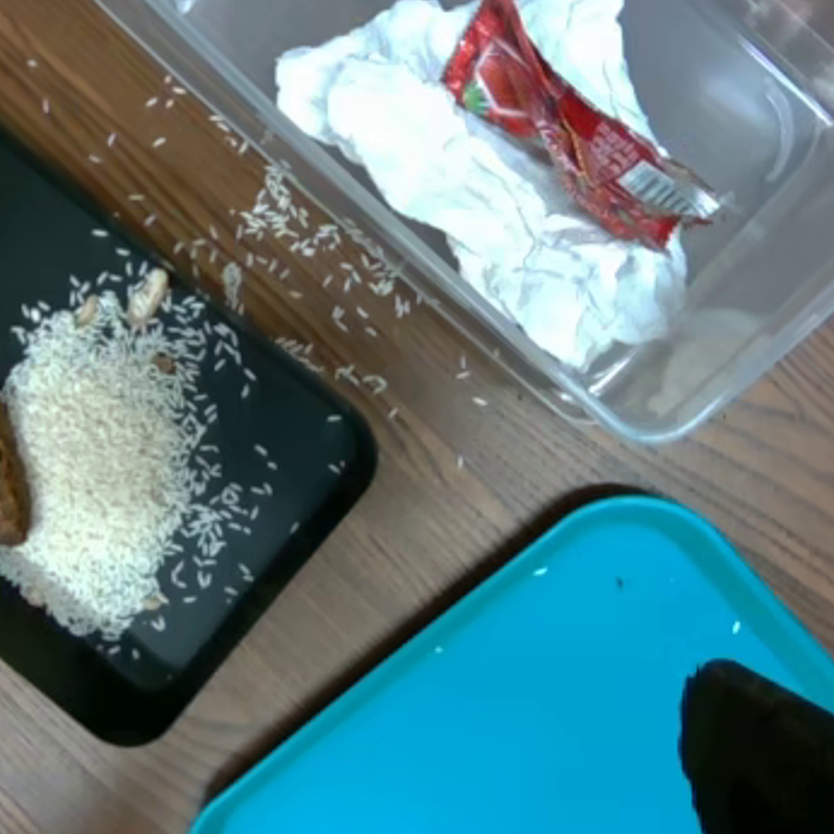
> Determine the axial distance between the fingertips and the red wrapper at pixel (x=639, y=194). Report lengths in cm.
23.9 cm.
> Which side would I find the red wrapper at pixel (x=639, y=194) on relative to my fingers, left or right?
Right.
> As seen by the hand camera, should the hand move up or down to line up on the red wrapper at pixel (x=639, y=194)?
Up.
